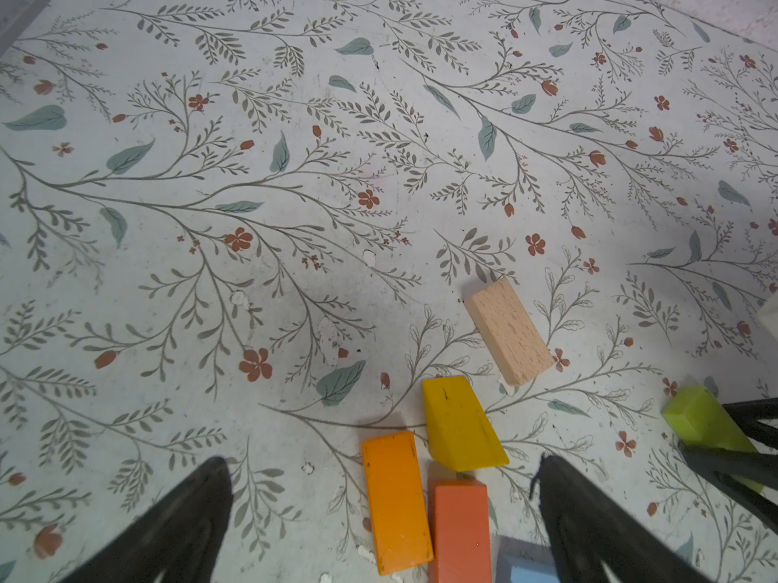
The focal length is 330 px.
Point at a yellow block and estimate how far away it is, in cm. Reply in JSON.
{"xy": [466, 448], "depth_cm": 16.4}
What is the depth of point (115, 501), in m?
0.16
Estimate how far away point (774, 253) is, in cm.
27.8
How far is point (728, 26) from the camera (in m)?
0.38
